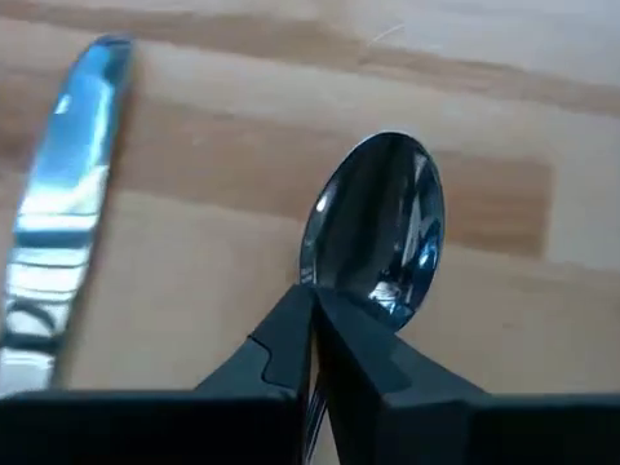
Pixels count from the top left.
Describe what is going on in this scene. A shiny metal spoon and a metal knife lie on a light wooden surface with darker brown strips. A dark gripper reaches in from the bottom of the view, covering part of the spoon.
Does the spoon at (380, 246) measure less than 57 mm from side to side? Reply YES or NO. YES.
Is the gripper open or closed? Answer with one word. Closed
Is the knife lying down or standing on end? The knife is lying down on the wooden surface.
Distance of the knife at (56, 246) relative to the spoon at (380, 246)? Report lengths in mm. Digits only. 84
